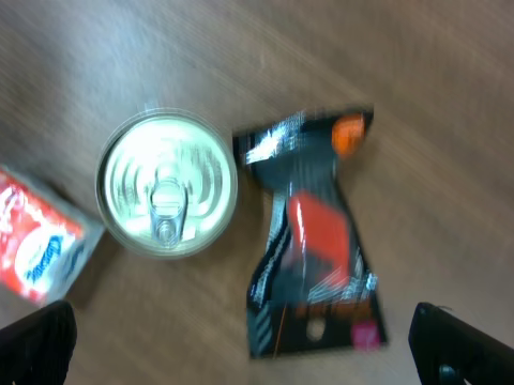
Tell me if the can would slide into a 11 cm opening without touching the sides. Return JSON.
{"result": true}
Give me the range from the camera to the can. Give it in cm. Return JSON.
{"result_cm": 18.1}
